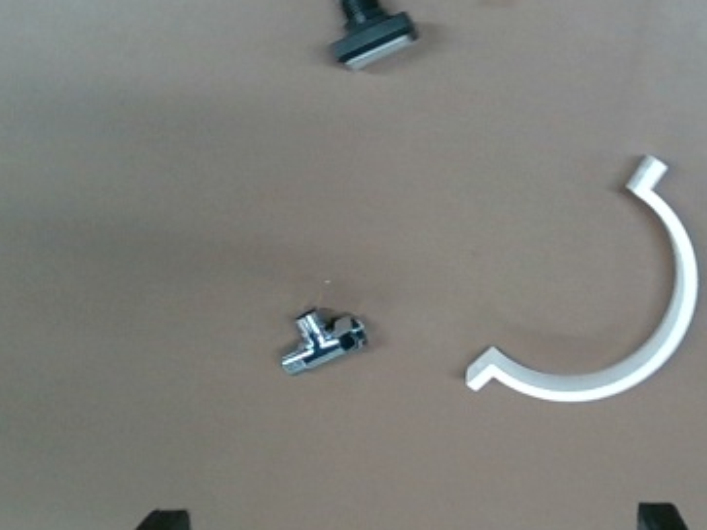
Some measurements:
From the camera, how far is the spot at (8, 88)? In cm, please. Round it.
52 cm
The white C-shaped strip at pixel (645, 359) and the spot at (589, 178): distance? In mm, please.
130 mm
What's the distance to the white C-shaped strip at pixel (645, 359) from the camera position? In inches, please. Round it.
19 in
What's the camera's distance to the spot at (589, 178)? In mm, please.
474 mm
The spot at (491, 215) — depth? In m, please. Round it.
0.49 m
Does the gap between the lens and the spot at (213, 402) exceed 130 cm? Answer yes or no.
no
